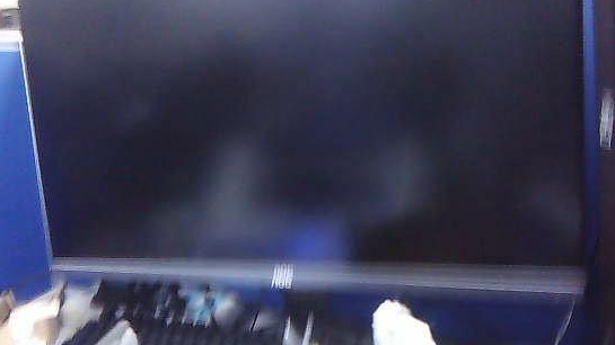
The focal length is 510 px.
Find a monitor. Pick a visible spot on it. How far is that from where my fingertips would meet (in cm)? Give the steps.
Where the fingertips would meet: at (255, 327), depth: about 9.6 cm
Monitor: at (298, 106), depth: about 55.6 cm
Ahead = object depth - fingertip depth = 55.6 - 9.6 = 46.0 cm
Right of the fingertips: about 0.4 cm
Down from the fingertips: about -6.1 cm
Distance = sqrt(ahead^2 + right^2 + down^2) = sqrt(46.0^2 + 0.4^2 + (-6.1)^2) = 46.4 cm
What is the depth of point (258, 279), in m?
0.591
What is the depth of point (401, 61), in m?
0.525
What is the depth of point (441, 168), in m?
0.529
